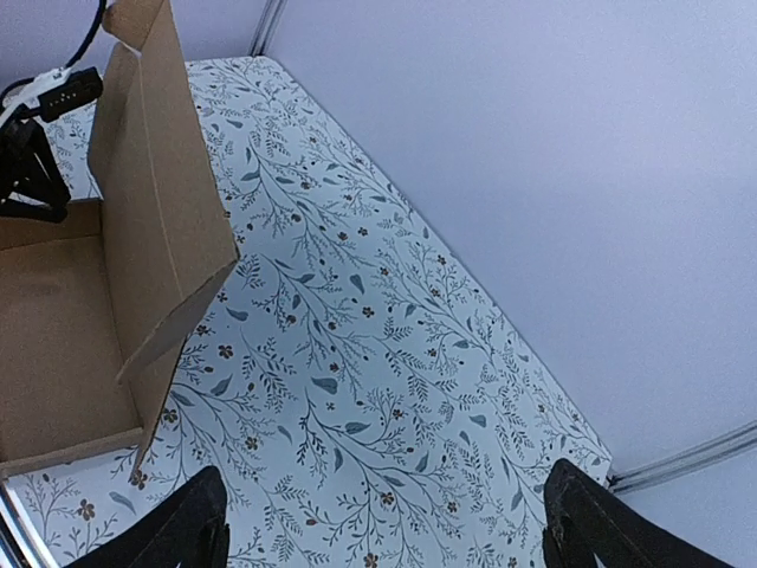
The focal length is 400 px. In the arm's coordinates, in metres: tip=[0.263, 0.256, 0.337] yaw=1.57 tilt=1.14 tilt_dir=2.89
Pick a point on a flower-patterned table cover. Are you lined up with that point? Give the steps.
Flower-patterned table cover: pixel (382, 425)
Where the gripper would land if lowered straight down: (222, 517)
Error right in the image ≈ 0.175 m
Error up in the image ≈ 0.125 m
Image right, in the arm's axes = (cos(yaw), sin(yaw)) = (cos(1.57), sin(1.57)) = (0.001, 1.000)
Image up, in the arm's axes = (-sin(yaw), cos(yaw)) = (-1.000, 0.001)
Move = error right × image right + error up × image up = 0.175 × (0.001, 1.000) + 0.125 × (-1.000, 0.001) = (-0.125, 0.175) m
New position = tip + move = (0.263, 0.256) + (-0.125, 0.175) = (0.138, 0.431) m
Length of the move = √((-0.125)² + 0.175²) = 0.215 m
Lined up (within 0.02 m)? 0.215 ≥ 0.02, so no
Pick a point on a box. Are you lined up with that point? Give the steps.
Box: pixel (107, 290)
Where the gripper would land if lowered straight down: (222, 517)
Error right in the image ≈ -0.171 m
Error up in the image ≈ 0.208 m
Image right, in the arm's axes = (cos(yaw), sin(yaw)) = (cos(1.57), sin(1.57)) = (0.001, 1.000)
Image up, in the arm's axes = (-sin(yaw), cos(yaw)) = (-1.000, 0.001)
Move = error right × image right + error up × image up = -0.171 × (0.001, 1.000) + 0.208 × (-1.000, 0.001) = (-0.208, -0.171) m
New position = tip + move = (0.263, 0.256) + (-0.208, -0.171) = (0.055, 0.085) m
Length of the move = √((-0.208)² + (-0.171)²) = 0.269 m
Lined up (within 0.02 m)? 0.269 ≥ 0.02, so no
